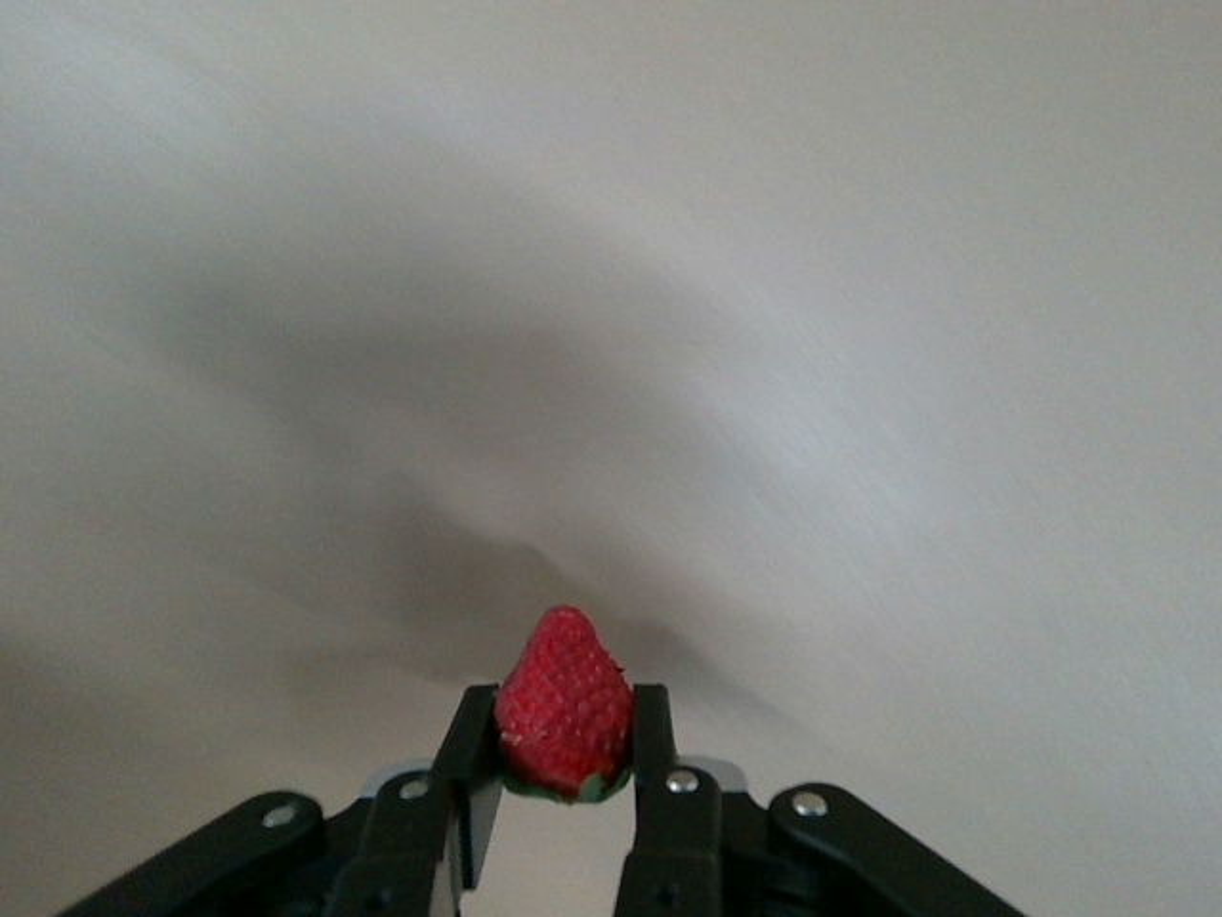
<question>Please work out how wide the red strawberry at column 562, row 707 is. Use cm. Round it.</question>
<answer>3 cm</answer>
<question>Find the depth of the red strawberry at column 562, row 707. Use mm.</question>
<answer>140 mm</answer>
